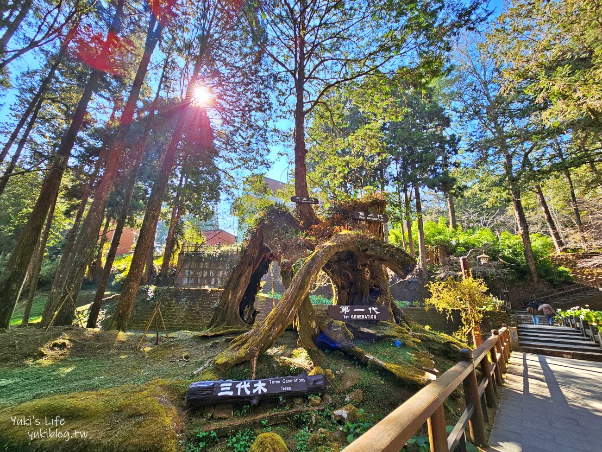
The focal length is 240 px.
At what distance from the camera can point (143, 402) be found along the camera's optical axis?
2350mm

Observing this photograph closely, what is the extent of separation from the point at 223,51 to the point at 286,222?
263 inches

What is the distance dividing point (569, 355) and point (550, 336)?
4.68 feet

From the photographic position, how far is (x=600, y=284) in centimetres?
1261

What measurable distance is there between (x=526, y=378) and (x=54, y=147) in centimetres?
1620

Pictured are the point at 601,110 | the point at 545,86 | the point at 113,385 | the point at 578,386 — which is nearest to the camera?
the point at 113,385

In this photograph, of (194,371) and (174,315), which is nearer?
(194,371)

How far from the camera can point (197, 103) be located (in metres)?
8.27

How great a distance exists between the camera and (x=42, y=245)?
8.76 meters

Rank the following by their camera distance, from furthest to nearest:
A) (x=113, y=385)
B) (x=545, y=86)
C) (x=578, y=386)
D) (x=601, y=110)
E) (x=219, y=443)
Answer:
(x=545, y=86), (x=601, y=110), (x=578, y=386), (x=113, y=385), (x=219, y=443)

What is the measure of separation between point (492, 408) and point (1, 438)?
539 cm

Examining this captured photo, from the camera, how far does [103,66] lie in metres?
8.01

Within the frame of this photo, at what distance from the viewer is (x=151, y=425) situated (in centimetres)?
212

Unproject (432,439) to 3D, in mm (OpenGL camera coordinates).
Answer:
(944, -1532, -1701)

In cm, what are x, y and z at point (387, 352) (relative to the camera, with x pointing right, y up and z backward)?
(163, -237, -443)

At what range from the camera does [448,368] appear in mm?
4645

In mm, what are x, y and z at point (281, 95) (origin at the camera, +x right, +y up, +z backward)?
(-686, 4663, -8445)

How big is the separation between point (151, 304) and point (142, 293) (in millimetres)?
822

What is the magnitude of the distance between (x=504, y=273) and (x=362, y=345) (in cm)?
1482

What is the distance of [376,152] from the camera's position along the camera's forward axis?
8.10 meters

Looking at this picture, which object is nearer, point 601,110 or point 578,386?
point 578,386

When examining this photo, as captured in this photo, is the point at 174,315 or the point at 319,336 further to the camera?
the point at 174,315

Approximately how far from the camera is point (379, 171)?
1590 centimetres
